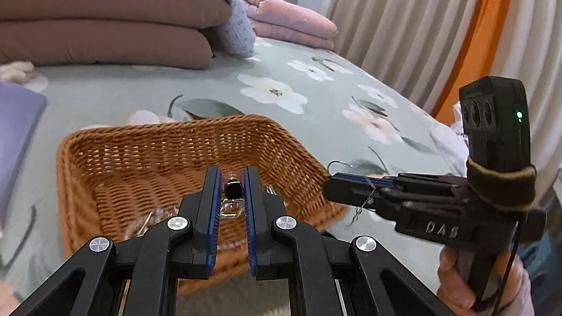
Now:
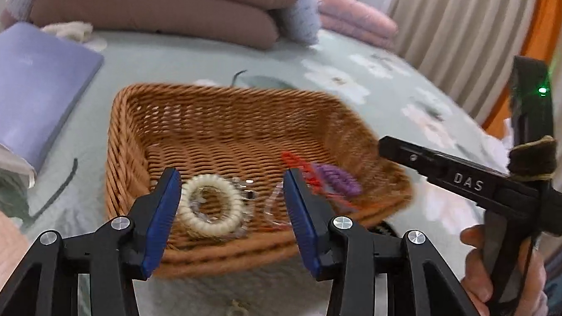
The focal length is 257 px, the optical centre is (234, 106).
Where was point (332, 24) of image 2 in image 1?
[270, 31]
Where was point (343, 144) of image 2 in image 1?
[278, 162]
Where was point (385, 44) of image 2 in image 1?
[325, 45]
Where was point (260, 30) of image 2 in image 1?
[195, 50]
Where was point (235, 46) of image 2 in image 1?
[171, 69]
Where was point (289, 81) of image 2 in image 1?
[225, 100]
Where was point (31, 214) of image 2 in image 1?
[4, 262]
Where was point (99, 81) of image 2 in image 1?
[44, 124]
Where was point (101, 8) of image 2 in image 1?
[40, 44]
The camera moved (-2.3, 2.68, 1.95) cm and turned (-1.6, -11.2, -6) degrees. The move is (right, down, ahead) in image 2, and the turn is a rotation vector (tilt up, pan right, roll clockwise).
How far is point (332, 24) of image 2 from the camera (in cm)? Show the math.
In image 1: (270, 31)
Lens distortion: too large to triangulate
Depth ≈ 122.4 cm
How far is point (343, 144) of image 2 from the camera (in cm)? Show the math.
In image 1: (278, 162)
Lens distortion: too large to triangulate
Depth ≈ 30.9 cm
